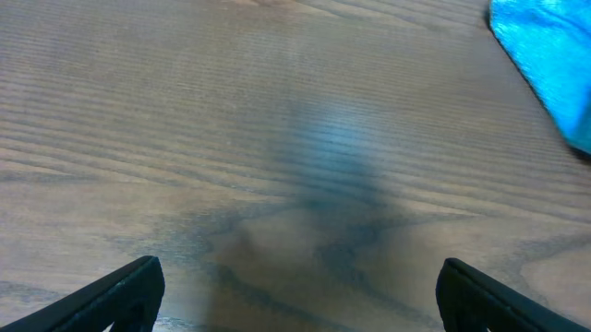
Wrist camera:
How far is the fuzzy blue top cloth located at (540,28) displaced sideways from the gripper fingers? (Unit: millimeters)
right by 237 millimetres
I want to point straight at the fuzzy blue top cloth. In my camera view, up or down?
up
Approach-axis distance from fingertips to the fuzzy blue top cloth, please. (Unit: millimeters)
250 millimetres
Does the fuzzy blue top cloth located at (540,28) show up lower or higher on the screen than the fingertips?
higher
